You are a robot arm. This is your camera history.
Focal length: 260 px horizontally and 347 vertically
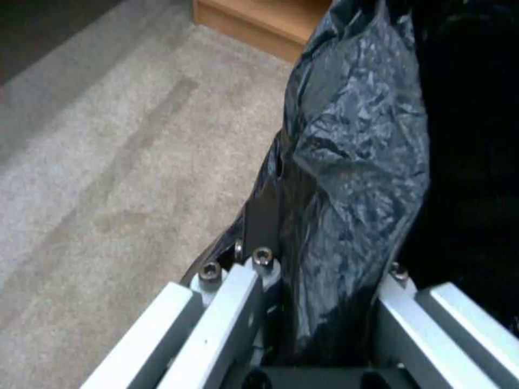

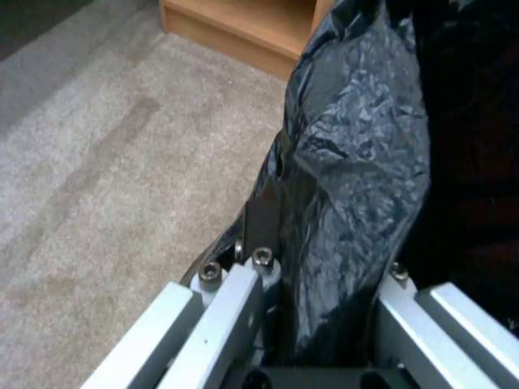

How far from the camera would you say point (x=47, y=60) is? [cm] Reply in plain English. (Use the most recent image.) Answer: The camera is 58.8 cm from point (x=47, y=60).
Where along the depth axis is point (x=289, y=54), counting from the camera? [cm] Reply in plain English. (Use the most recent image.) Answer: 59.5 cm, roughly.
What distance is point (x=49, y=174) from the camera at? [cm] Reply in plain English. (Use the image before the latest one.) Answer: Approximately 47.4 cm.
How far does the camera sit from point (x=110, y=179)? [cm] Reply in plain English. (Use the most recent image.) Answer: About 45.3 cm.
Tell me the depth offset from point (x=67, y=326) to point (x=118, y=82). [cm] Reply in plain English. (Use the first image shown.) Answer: Roughly 25.7 cm farther from the camera.
